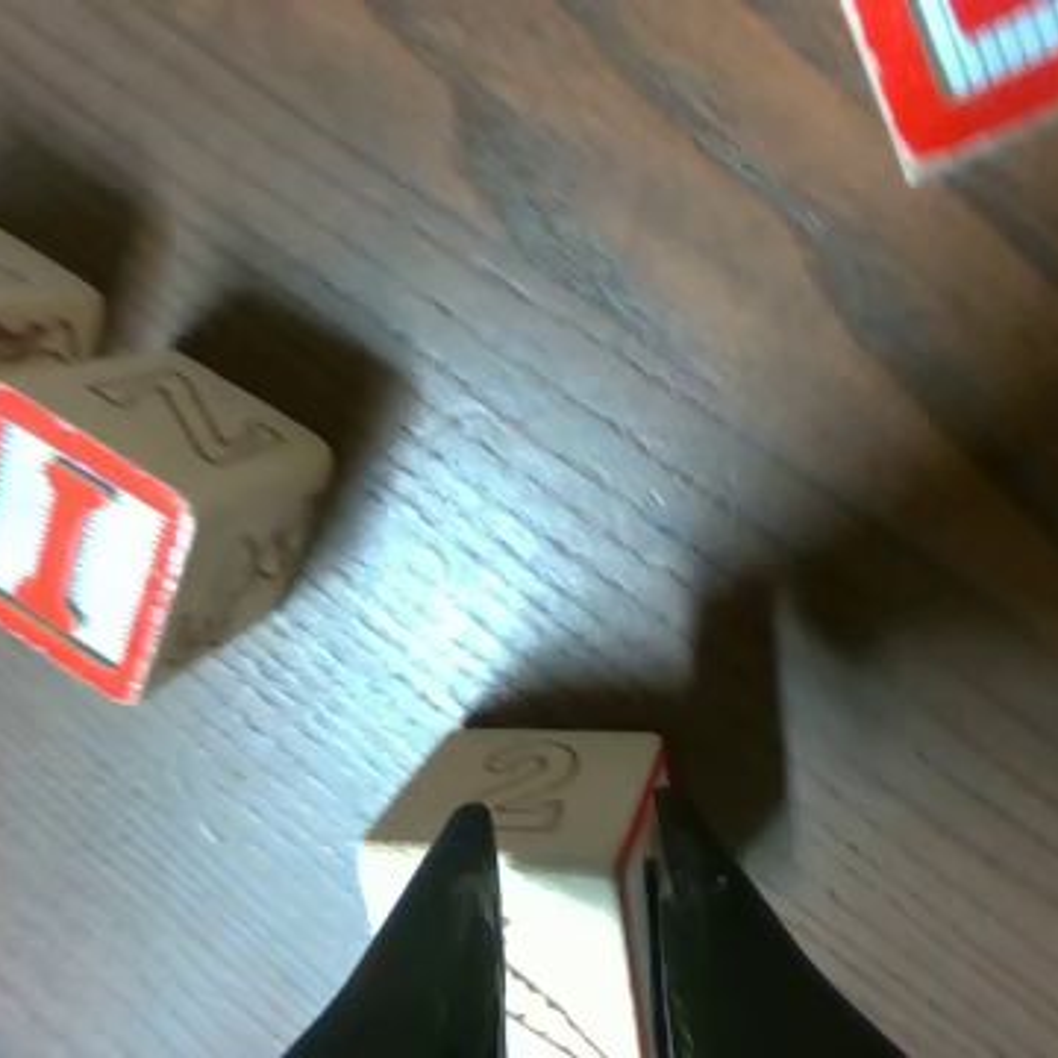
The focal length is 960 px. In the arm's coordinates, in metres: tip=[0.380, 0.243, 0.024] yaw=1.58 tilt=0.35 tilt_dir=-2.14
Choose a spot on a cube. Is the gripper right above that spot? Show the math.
Cube: at (562, 783)
Spot straight below the gripper: (554, 848)
Offset right in the image ≈ -0.004 m
Offset up in the image ≈ 0.000 m
Image right, in the arm's axes = (cos(yaw), sin(yaw)) = (cos(1.58), sin(1.58)) = (-0.009, 1.000)
Image up, in the arm's axes = (-sin(yaw), cos(yaw)) = (-1.000, -0.009)
Move = offset right × image right + offset up × image up = -0.004 × (-0.009, 1.000) + 0.000 × (-1.000, -0.009) = (0.000, -0.004) m
Goal = tip + move = (0.380, 0.243) + (0.000, -0.004) = (0.380, 0.239) m
Length of the move = √(0.000² + (-0.004)²) = 0.004 m
Lined up (within 0.02 m)? 0.004 < 0.02, so yes
